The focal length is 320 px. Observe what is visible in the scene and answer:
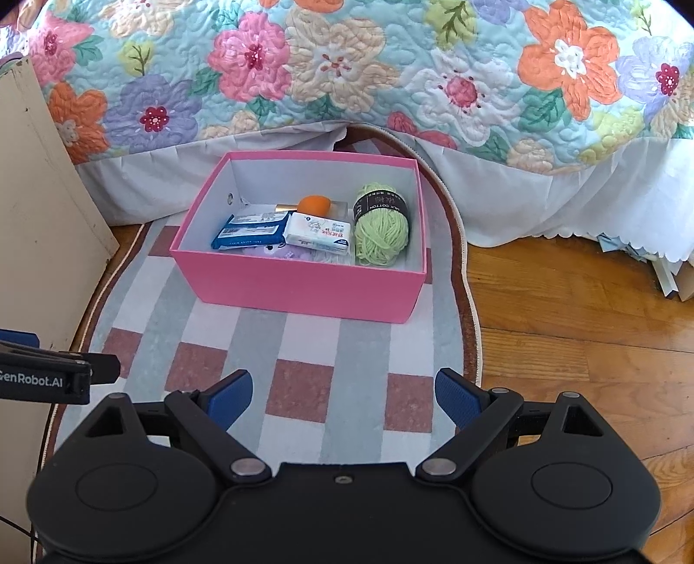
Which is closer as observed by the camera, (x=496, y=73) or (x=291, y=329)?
(x=496, y=73)

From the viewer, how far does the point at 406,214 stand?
41.4 centimetres

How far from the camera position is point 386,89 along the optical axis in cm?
33.2

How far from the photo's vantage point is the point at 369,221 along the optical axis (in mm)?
396

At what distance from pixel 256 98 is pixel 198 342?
0.362 meters

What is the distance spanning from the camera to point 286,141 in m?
0.470

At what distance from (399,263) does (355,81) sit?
0.828 ft

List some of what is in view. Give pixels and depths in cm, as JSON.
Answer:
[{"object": "bed", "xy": [390, 86], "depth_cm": 32.6}, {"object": "pink box", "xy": [303, 286], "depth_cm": 34.6}]

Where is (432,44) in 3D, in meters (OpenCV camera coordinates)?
(0.099, -0.284, 0.263)

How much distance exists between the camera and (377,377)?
36.3 cm

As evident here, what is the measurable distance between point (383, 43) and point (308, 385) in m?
0.401

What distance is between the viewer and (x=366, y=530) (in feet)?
0.139

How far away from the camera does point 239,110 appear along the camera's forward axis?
423 mm

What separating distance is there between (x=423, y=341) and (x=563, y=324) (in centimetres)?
23.7

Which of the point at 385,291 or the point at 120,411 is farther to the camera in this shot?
the point at 385,291

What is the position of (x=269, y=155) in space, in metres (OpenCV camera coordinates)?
(-0.104, -0.209, 0.423)

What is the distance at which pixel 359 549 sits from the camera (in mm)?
38

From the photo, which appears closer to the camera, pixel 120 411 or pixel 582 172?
pixel 120 411
